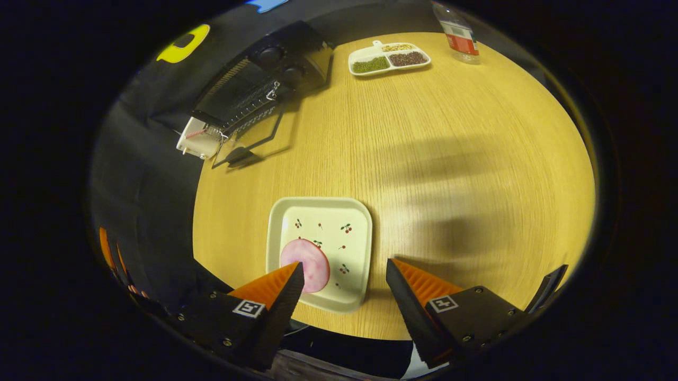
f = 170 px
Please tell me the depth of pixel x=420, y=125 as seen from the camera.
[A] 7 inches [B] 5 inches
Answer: A
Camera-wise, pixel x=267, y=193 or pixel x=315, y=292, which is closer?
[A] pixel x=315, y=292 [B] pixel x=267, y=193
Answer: A
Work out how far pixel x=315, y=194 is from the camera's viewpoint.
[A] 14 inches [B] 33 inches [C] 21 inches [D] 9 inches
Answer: D
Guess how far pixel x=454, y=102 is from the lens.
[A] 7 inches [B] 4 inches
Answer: A
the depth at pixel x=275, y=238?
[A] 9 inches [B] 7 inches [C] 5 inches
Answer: A
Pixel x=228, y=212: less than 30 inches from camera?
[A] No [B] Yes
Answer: B
